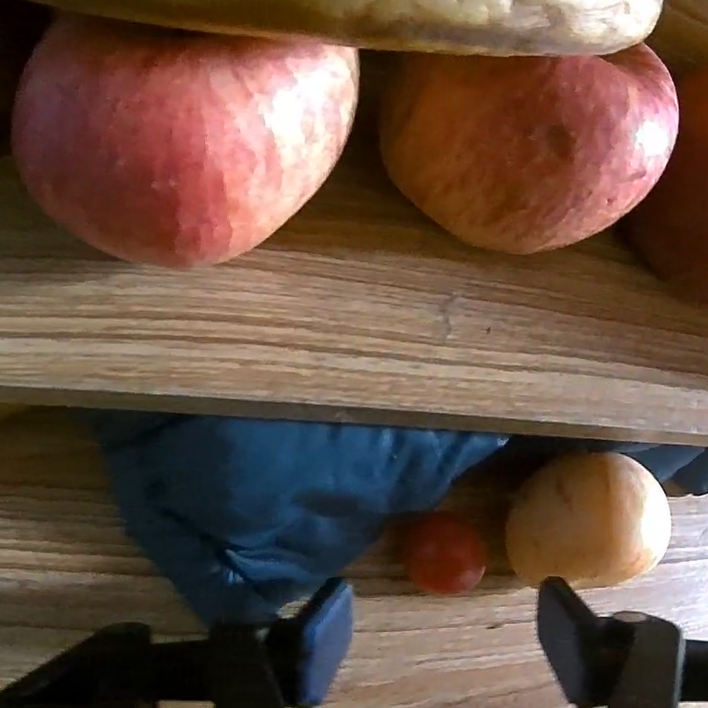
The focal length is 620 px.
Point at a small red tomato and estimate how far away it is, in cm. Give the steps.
Position in the image: (446, 552)
Edges: (407, 533), (481, 578)
Size in pixels = sqrt((481 - 407)**2 + (578 - 533)**2) = 87 px
Actual size ~ 2.6 cm
Depth = focal length * actual size / size in pixels = 620 * 2.6 / 87 = 18.5 cm
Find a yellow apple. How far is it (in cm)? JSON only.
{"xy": [588, 519], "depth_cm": 17.0}
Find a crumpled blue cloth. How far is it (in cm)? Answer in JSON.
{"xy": [268, 499], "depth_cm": 14.1}
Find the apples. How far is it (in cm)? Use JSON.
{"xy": [185, 135], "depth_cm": 7.4}
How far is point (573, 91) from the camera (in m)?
0.098
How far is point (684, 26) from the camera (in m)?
0.133
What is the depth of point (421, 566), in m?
0.177
